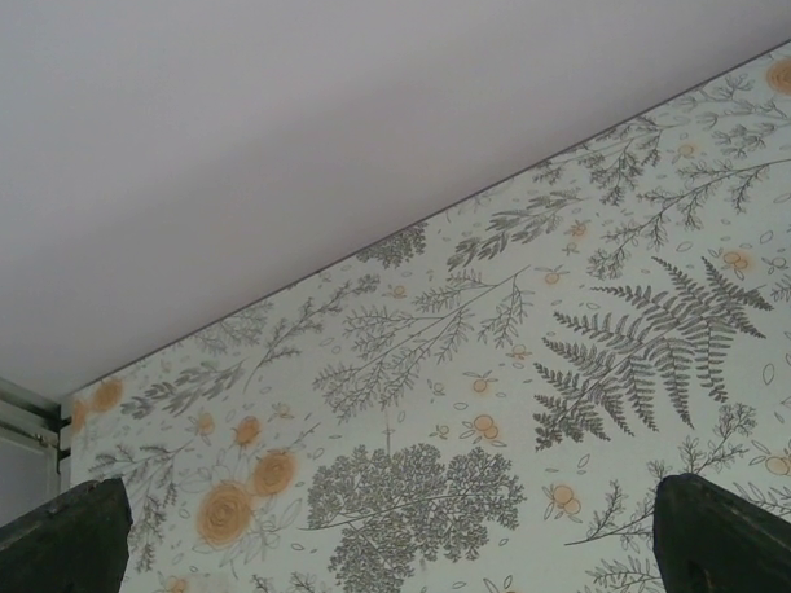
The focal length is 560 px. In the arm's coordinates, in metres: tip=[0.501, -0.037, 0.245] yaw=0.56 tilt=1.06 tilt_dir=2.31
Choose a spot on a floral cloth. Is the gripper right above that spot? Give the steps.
Floral cloth: at (392, 449)
Where the gripper would land: below the picture
Offset right in the picture ≈ -0.071 m
Offset up in the picture ≈ 0.095 m
Picture right, in the arm's axes = (cos(yaw), sin(yaw)) = (cos(0.56), sin(0.56)) = (0.847, 0.531)
Picture up, in the arm's axes = (-sin(yaw), cos(yaw)) = (-0.531, 0.847)
Move = offset right × picture right + offset up × picture up = -0.071 × (0.847, 0.531) + 0.095 × (-0.531, 0.847) = (-0.111, 0.043) m
Target = tip + move = (0.501, -0.037) + (-0.111, 0.043) = (0.390, 0.006) m
Length of the move = √((-0.111)² + 0.043²) = 0.119 m
Lined up (within 0.02 m)? 0.119 ≥ 0.02, so no
